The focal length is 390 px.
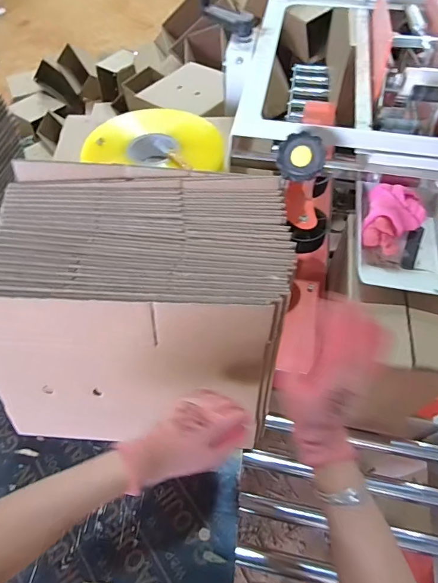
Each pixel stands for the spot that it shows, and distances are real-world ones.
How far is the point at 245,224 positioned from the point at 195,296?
13.1 centimetres

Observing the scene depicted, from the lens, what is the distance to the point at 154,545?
0.582 meters

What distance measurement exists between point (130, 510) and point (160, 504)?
4.7 cm

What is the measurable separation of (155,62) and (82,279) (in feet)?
6.209

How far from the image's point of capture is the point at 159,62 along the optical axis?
1968 millimetres

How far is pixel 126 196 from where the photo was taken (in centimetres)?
56.5

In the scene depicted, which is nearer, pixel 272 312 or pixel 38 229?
pixel 272 312

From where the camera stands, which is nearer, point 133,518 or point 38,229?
point 38,229

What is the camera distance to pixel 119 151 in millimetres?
699

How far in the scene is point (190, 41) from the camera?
5.327ft

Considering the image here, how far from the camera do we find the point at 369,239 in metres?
0.575

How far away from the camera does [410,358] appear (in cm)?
50.2

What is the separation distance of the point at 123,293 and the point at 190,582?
0.446m

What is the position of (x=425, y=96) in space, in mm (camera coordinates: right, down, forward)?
(281, -266, 557)

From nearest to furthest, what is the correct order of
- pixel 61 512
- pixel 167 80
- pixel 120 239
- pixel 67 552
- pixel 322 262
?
pixel 61 512, pixel 120 239, pixel 67 552, pixel 322 262, pixel 167 80

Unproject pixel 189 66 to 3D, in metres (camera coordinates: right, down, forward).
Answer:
(-0.102, -0.749, 1.330)

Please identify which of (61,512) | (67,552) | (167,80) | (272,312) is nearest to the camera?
(61,512)

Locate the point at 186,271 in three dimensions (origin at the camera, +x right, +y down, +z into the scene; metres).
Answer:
(-0.041, -0.025, 0.482)

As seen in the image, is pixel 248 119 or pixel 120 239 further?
pixel 248 119

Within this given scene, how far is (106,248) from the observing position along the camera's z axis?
1.657 ft

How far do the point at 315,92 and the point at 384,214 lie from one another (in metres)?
0.978

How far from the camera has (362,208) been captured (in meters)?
0.620

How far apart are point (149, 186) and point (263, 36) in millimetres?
486
